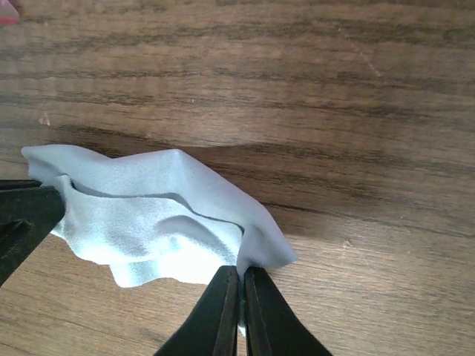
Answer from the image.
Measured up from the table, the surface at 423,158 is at 0.0 cm.
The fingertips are 2.5 cm off the table.
